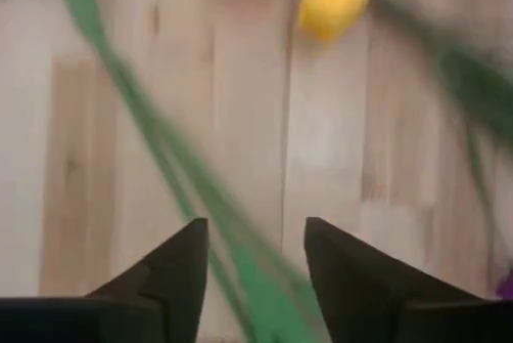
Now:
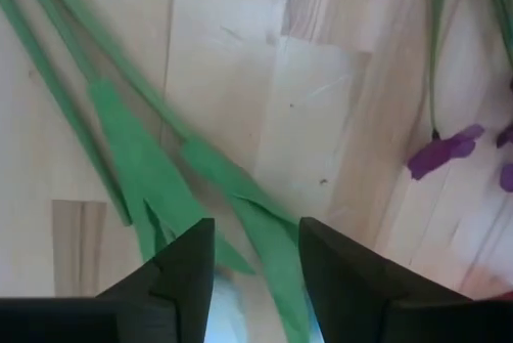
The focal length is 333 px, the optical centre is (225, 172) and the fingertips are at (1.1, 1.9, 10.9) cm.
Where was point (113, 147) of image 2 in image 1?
[248, 295]
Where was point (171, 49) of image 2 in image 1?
[285, 220]
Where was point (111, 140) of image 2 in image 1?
[247, 290]
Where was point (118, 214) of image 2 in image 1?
out of view
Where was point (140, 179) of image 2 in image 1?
[270, 319]
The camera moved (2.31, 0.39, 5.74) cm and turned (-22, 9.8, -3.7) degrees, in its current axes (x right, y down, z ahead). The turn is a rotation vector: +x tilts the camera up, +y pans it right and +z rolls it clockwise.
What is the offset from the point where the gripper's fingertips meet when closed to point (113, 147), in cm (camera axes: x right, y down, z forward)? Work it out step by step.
Same point in image 1: (248, 295)
Lens distortion: small
Without the rotation = (248, 295) rotated by (22, -9.8, 3.7) degrees = (187, 161)
Disparity in x = 187 - 113 = 74 px
Pixels from centre = 187 - 225 = -38 px
Depth = (focal length · move right - pixels from centre · move ahead) / disparity = (333 · 2.31 - (-38) · 5.74) / 74 = (769.23 - (-218.12)) / 74 = 987.35 / 74 = 13.3 cm
Right of the camera = (x - centre x) · depth / focal length = (113 - 225) · 13.3 / 333 = -4.5 cm
Down from the camera = (y - centre y) · depth / focal length = (147 - 172) · 13.3 / 333 = -1.0 cm
Offset = (right, down, depth) - fingertips = (-4.5, -1.0, 13.3) - (1.1, 1.9, 10.9) = (-5.6, -2.9, 2.4) cm
Between the fingers? no
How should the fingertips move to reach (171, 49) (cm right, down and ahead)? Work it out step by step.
Same point in image 1: (285, 220)
Lens distortion: small
Without the rotation = (285, 220) rotated by (22, -9.8, 3.7) degrees = (228, 92)
Disparity in x = 228 - 171 = 57 px
Pixels from centre = 228 - 225 = 3 px
Depth = (focal length · move right - pixels from centre · move ahead) / disparity = (333 · 2.31 - 3 · 5.74) / 57 = (769.23 - 17.22) / 57 = 752.01 / 57 = 13.2 cm
Right of the camera = (x - centre x) · depth / focal length = (171 - 225) · 13.2 / 333 = -2.1 cm
Down from the camera = (y - centre y) · depth / focal length = (49 - 172) · 13.2 / 333 = -4.9 cm
Offset = (right, down, depth) - fingertips = (-2.1, -4.9, 13.2) - (1.1, 1.9, 10.9) = (-3.2, -6.8, 2.3) cm
Between the fingers? no
